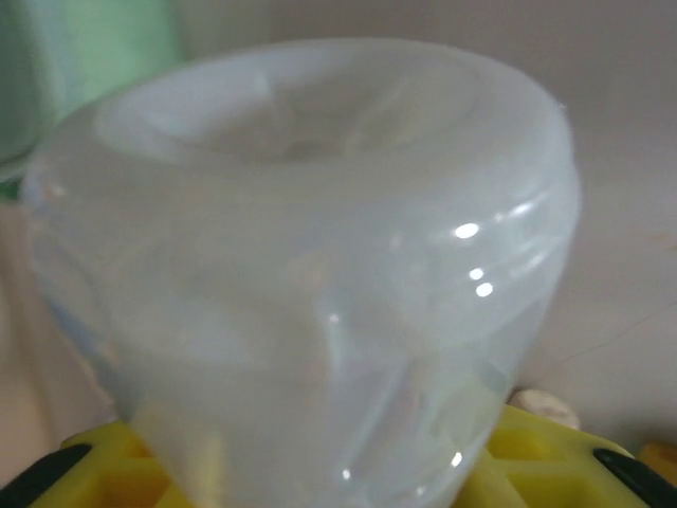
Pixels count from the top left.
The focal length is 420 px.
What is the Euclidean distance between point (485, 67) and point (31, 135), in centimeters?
Estimated: 23.6 centimeters.

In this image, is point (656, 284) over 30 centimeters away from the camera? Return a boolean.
false

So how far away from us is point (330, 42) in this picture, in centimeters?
It's about 21.5 centimeters away.

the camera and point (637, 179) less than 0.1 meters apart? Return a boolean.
false

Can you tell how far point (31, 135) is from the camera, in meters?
Depth: 0.220 meters.

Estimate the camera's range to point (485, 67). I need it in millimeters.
193 millimeters from the camera.

